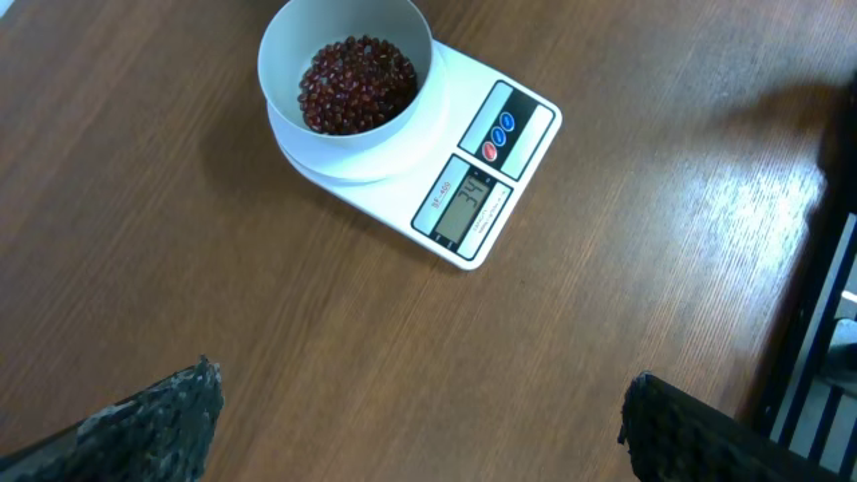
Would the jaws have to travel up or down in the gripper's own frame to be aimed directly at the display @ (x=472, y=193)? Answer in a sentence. In the gripper frame, the vertical direction toward the display @ (x=472, y=193) is down.
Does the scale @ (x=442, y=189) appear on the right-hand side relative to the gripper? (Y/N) Y
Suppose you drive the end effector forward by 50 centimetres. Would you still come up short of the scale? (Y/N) N
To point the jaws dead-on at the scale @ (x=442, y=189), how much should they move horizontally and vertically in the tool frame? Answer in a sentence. In the gripper's own frame, pointing the fingers straight at the scale @ (x=442, y=189) calls for a shift of 1.1 centimetres to the right and 4.1 centimetres down.
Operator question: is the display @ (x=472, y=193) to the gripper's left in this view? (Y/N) N
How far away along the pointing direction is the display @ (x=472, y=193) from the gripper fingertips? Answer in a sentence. The fingertips would come level with the display @ (x=472, y=193) after a forward move of 25.0 centimetres.
